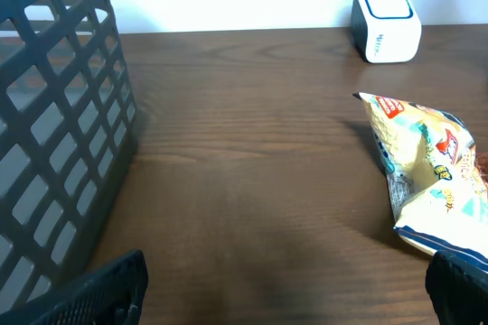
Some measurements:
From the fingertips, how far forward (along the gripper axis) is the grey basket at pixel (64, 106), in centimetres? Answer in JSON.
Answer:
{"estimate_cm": 10.3}
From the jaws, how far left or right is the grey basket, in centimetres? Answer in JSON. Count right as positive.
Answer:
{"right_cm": -13.4}
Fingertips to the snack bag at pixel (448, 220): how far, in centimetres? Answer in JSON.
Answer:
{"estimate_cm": 13.5}
